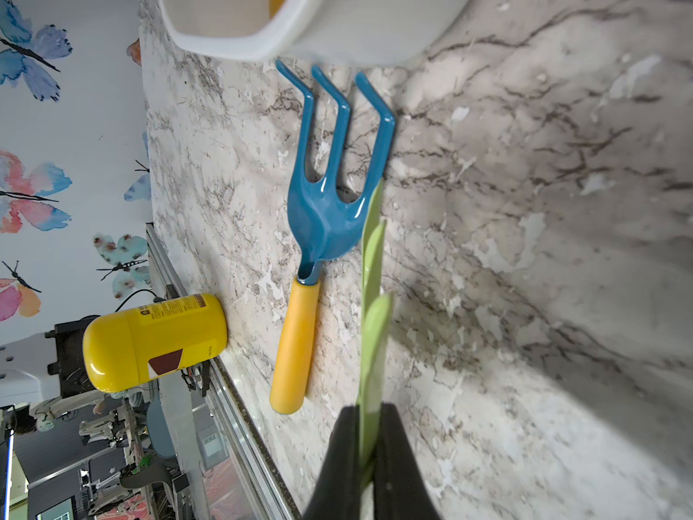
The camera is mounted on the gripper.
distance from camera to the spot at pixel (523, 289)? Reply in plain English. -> From the lens, the spot at pixel (523, 289) is about 9.9 centimetres away.
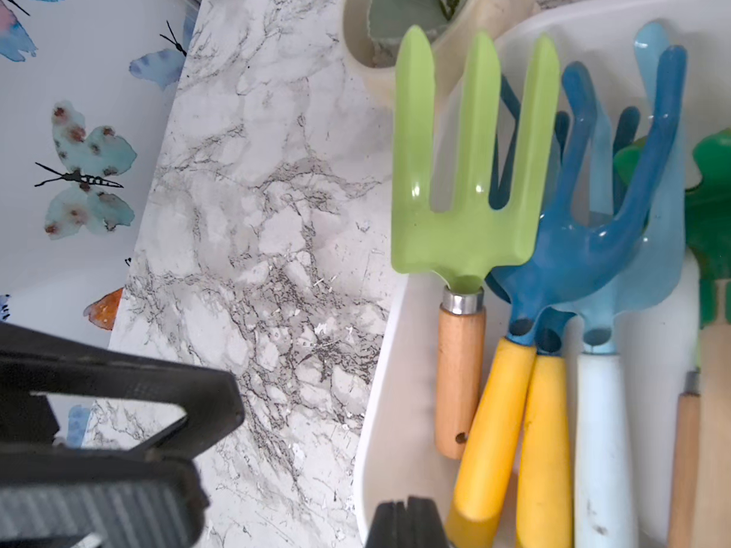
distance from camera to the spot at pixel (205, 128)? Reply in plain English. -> From the lens, the spot at pixel (205, 128) is about 46.6 centimetres away.
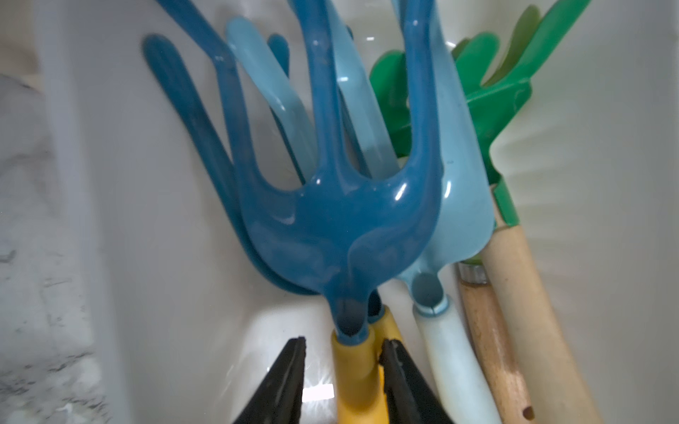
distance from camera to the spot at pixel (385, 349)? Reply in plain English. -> From the lens, the spot at pixel (385, 349) is about 8.9 centimetres away.
